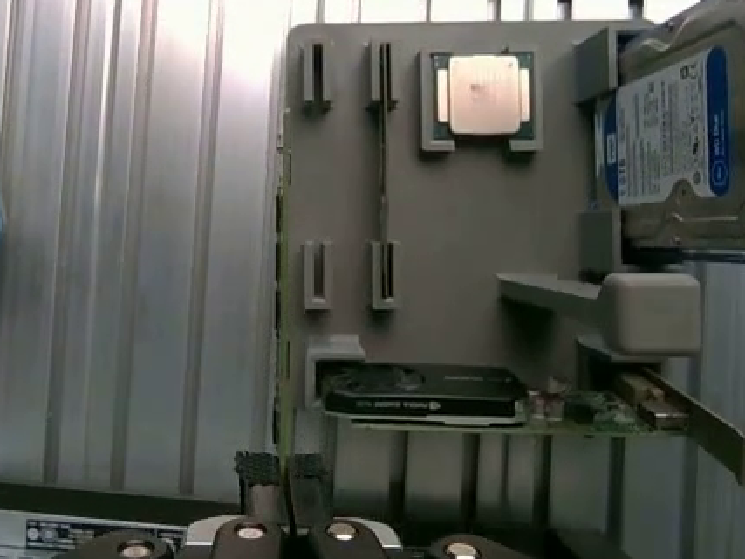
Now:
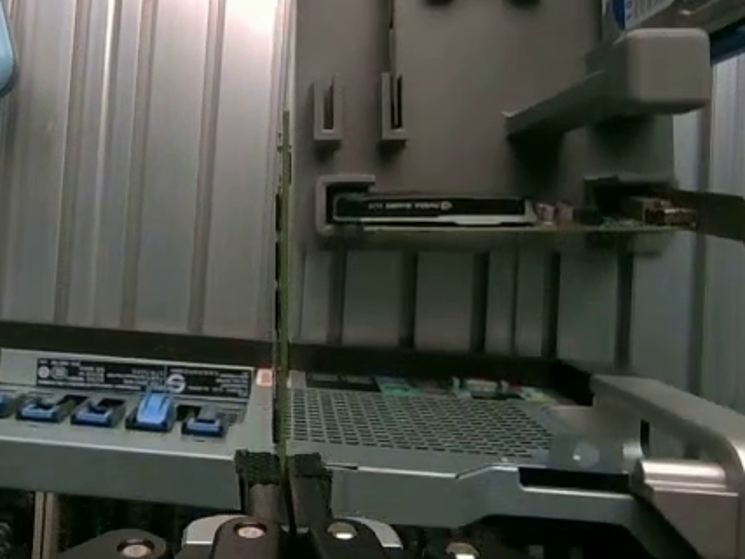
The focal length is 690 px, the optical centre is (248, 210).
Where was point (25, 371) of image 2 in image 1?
[14, 532]
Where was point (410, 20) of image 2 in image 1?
[402, 180]
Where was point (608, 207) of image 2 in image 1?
[601, 381]
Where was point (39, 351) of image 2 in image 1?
[28, 513]
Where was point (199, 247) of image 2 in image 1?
[189, 403]
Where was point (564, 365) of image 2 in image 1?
[557, 541]
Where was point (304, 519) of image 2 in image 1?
on the gripper
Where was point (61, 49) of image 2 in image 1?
[50, 199]
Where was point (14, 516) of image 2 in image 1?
out of view
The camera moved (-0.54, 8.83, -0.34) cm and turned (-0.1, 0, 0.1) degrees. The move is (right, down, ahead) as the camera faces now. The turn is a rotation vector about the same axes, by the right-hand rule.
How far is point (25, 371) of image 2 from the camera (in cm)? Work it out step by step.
Match in image 1: (14, 532)
Lens distortion: small
Corrected for the turn = (14, 532) rotated by (0.1, 0, -0.1) degrees = (15, 531)
Disparity in y = 531 - 371 = 160 px
Pixels from centre = 531 - 210 = 321 px
Depth = (focal length * move down - pixels from centre * move ahead) / disparity = (690 * 8.83 - 321 * (-0.34)) / 160 = (6092.7 - (-109.14)) / 160 = 6201.84 / 160 = 38.8 cm
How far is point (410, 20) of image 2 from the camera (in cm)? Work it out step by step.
Match in image 1: (402, 180)
Lens distortion: small
Corrected for the turn = (402, 180) rotated by (0.1, 0, -0.1) degrees = (402, 179)
Disparity in y = 179 - 20 = 159 px
Pixels from centre = 179 - 210 = -31 px
Depth = (focal length * move down - pixels from centre * move ahead) / disparity = (690 * 8.83 - (-31) * (-0.34)) / 159 = (6092.7 - 10.54) / 159 = 6082.16 / 159 = 38.3 cm
